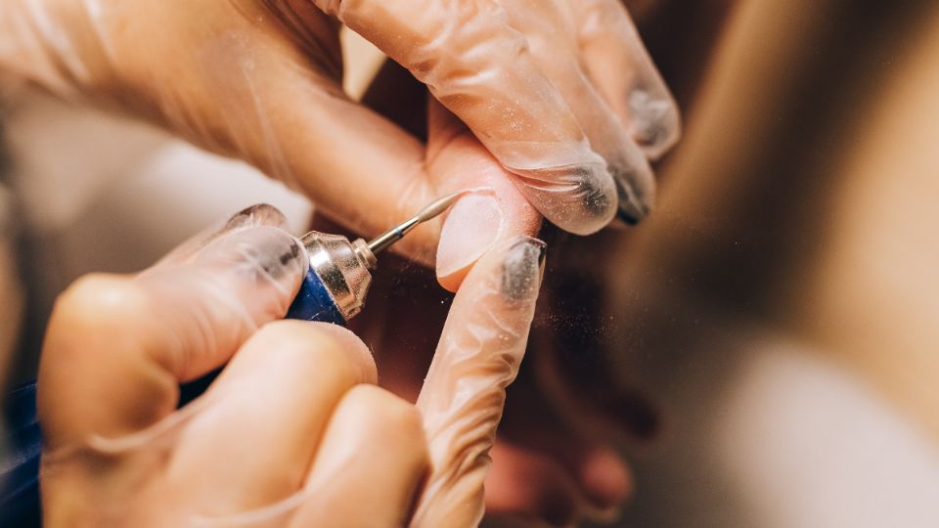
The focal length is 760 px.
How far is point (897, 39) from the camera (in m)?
0.170
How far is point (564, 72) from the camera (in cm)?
15.2
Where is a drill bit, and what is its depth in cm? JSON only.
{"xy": [412, 223], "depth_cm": 12.8}
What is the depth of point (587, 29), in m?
0.170
